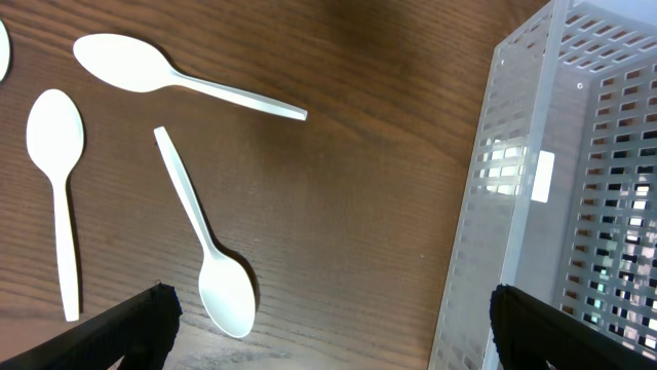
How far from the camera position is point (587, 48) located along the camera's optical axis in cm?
27.2

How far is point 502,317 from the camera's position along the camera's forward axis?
8.9 cm

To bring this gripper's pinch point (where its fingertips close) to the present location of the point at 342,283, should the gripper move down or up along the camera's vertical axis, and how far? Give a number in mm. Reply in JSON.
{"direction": "down", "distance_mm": 46}

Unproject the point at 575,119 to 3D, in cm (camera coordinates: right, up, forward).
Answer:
(22.6, 6.1, 30.5)

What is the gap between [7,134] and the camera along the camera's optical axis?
0.791ft

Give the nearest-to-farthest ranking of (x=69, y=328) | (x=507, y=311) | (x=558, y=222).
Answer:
(x=507, y=311) → (x=69, y=328) → (x=558, y=222)

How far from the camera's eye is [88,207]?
248mm

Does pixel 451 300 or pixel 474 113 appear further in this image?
pixel 474 113

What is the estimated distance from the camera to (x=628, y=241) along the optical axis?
250mm

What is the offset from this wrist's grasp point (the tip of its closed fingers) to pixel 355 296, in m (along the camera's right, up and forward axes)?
(0.022, -0.058, 0.181)

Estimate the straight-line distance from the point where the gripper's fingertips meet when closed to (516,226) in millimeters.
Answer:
159

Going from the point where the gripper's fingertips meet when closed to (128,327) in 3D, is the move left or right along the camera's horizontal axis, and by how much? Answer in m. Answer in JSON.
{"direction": "left", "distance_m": 0.044}

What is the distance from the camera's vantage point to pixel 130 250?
0.827 feet

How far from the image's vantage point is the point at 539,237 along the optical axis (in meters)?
0.297

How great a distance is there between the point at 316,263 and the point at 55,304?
0.642ft

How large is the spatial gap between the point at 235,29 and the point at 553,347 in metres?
0.281

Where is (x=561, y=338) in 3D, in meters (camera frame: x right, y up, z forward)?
(0.047, -0.031, 0.066)

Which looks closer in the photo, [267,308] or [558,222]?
[267,308]

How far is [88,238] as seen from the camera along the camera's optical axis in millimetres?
248

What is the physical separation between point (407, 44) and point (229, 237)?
21.9 centimetres

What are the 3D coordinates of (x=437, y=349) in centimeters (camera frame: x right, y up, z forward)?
(8.9, -13.5, 27.4)

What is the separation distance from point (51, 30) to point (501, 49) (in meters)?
0.357

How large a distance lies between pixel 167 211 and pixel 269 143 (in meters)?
0.094

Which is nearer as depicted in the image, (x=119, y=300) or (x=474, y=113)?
(x=119, y=300)

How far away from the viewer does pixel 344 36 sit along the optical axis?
27.8 centimetres

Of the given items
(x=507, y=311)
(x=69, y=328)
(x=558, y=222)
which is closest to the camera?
(x=507, y=311)

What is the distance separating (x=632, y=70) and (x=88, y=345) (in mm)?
385
